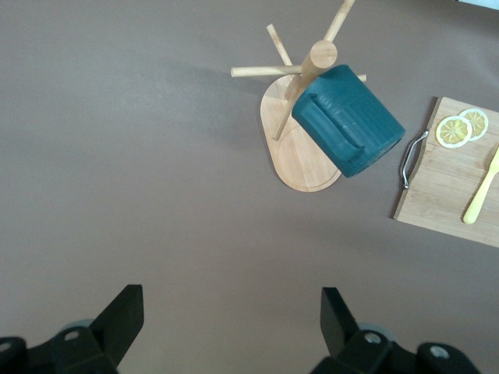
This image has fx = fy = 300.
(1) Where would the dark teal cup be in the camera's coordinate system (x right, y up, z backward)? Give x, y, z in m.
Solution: (0.086, 0.074, -0.292)
